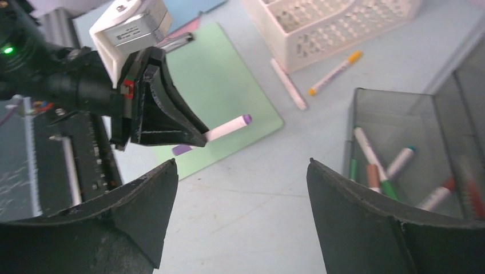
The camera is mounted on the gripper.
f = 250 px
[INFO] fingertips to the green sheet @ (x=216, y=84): 34cm.
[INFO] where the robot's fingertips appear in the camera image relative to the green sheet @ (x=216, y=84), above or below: Below.
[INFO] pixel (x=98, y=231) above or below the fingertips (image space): Below.
